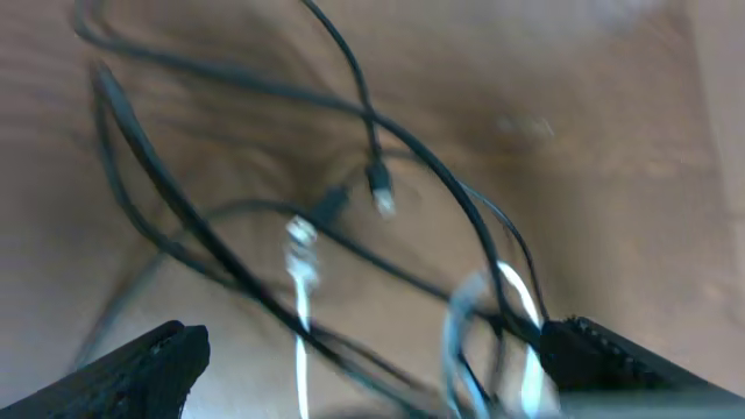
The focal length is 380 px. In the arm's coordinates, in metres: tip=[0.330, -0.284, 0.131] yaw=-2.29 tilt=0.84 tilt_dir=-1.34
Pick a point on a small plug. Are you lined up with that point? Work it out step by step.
Small plug: pixel (378, 176)
Going straight down, the gripper lands at: (238, 310)
Error right in the image ≈ 0.088 m
Error up in the image ≈ 0.091 m
Image right, in the arm's axes = (cos(yaw), sin(yaw)) = (cos(-2.29), sin(-2.29)) = (-0.659, -0.752)
Image up, in the arm's axes = (-sin(yaw), cos(yaw)) = (0.752, -0.659)
Move = error right * image right + error up * image up = 0.088 * (-0.659, -0.752) + 0.091 * (0.752, -0.659) = (0.010, -0.126) m
Goal = tip + move = (0.330, -0.284) + (0.010, -0.126) = (0.340, -0.410) m
Length of the move = sqrt(0.010^2 + (-0.126)^2) = 0.126 m
Lined up (within 0.02 m)? 0.126 >= 0.02, so no
